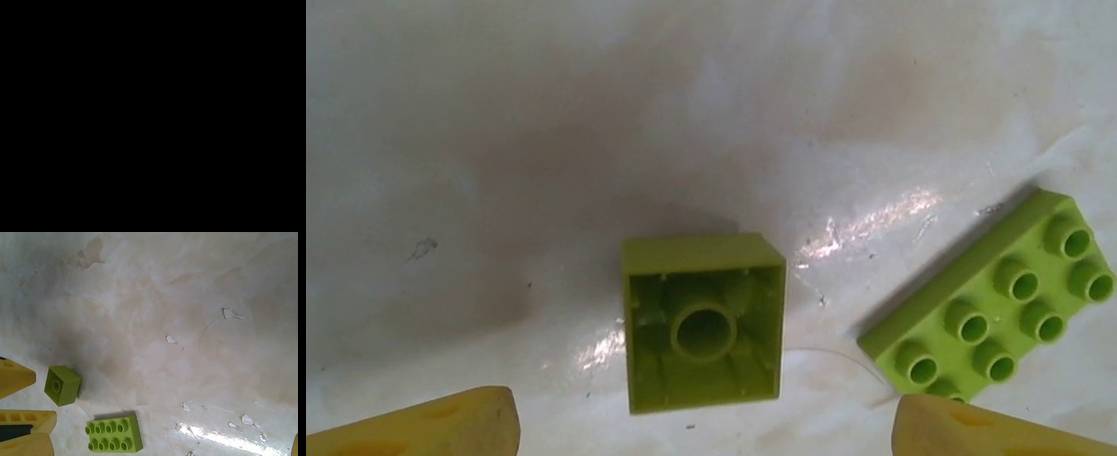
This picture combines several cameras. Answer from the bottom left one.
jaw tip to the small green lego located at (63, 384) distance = 7 inches.
